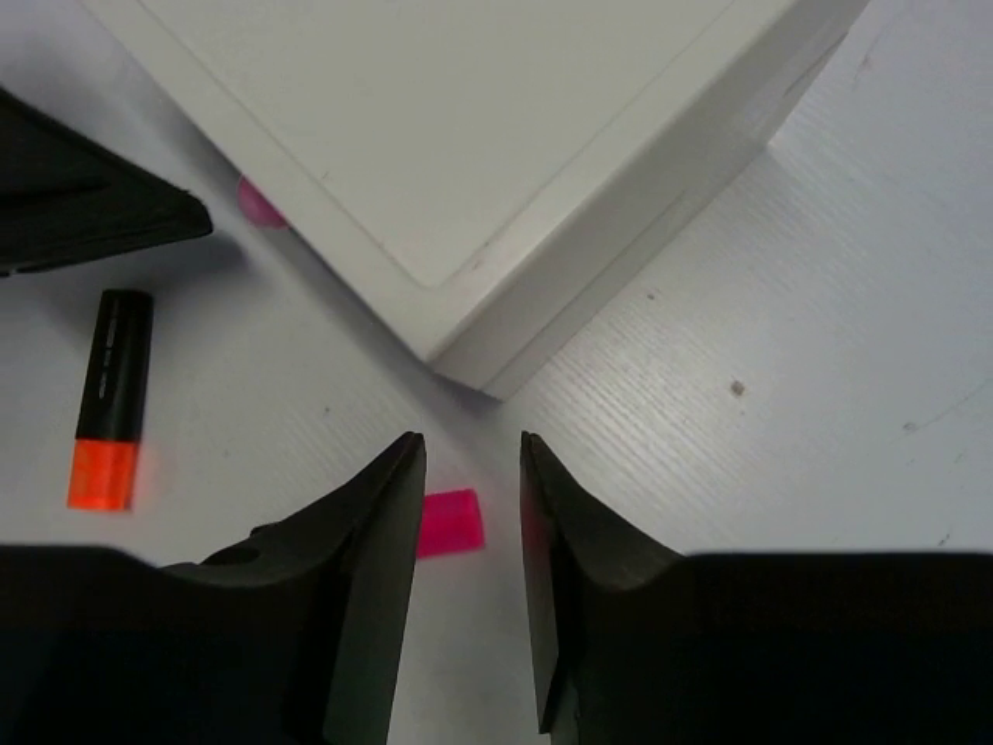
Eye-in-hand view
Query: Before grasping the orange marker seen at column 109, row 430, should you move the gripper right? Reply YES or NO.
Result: NO
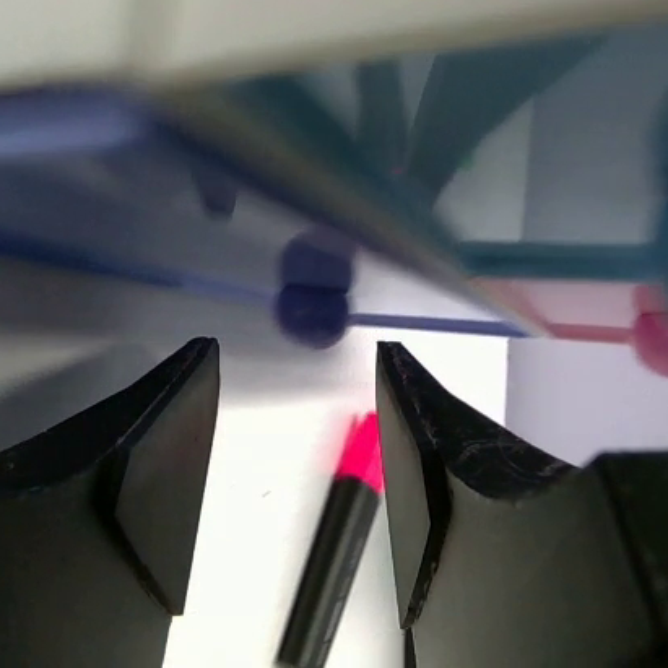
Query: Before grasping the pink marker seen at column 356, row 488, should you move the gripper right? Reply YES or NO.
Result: YES
